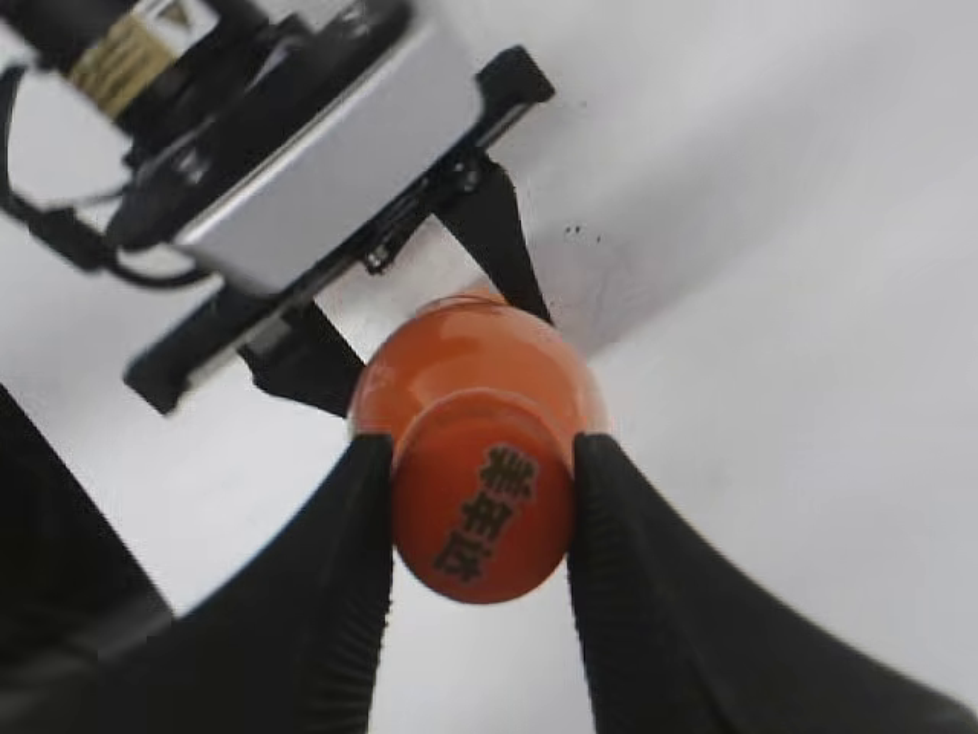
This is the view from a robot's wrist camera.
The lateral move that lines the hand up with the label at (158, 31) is eight centimetres to the left.
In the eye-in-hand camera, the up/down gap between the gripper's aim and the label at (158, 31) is six centimetres up.
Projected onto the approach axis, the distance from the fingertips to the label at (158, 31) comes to twelve centimetres.
